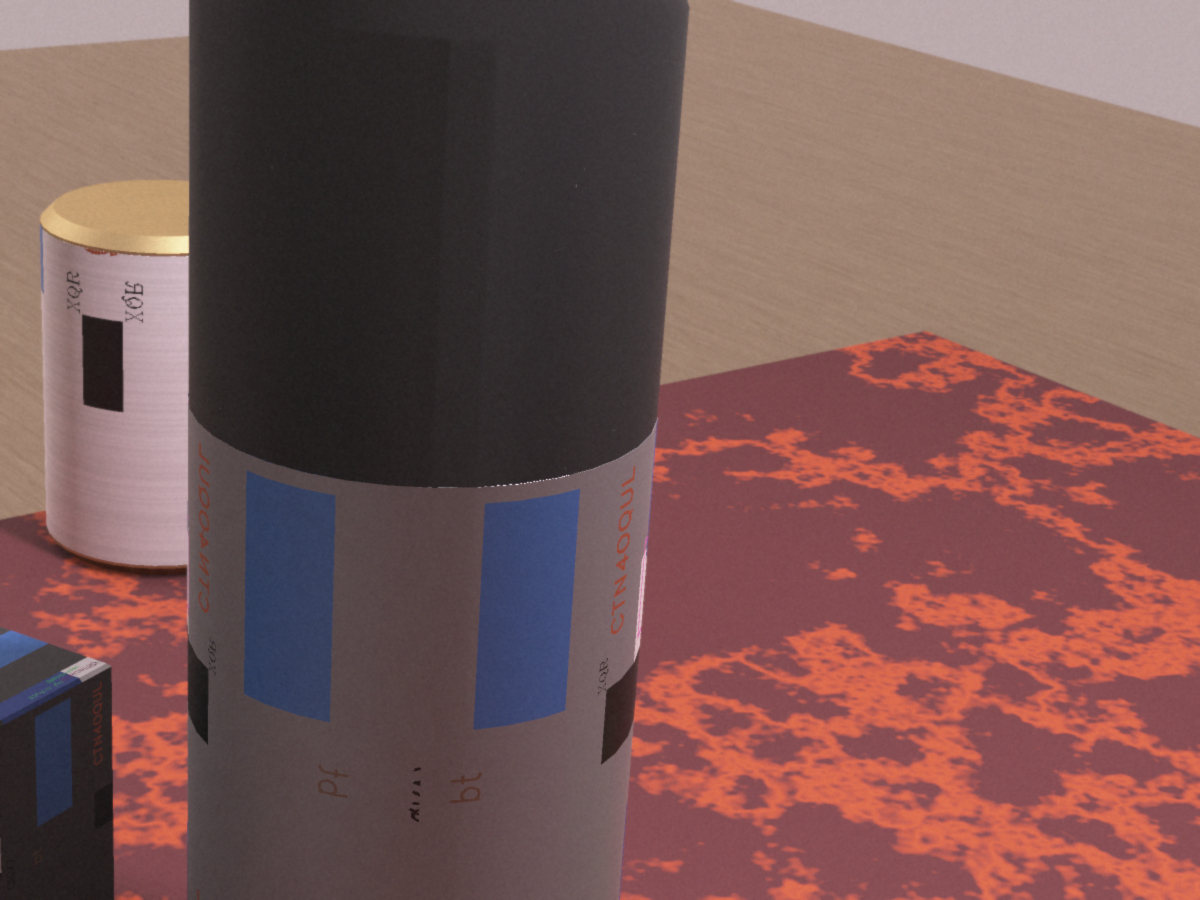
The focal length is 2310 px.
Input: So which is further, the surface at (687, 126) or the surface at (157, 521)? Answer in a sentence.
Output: Ranking the surface at (687, 126) and the surface at (157, 521) by depth, the farther comes out as the surface at (687, 126).
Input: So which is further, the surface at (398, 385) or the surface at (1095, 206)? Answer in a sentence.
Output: Ranking the surface at (398, 385) and the surface at (1095, 206) by depth, the farther comes out as the surface at (1095, 206).
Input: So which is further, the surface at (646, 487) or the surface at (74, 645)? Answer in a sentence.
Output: Ranking the surface at (646, 487) and the surface at (74, 645) by depth, the farther comes out as the surface at (74, 645).
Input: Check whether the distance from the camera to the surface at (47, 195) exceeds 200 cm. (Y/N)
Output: Y
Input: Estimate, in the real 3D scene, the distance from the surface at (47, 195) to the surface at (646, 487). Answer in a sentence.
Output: The actual distance between the surface at (47, 195) and the surface at (646, 487) is close to 394.9 cm.
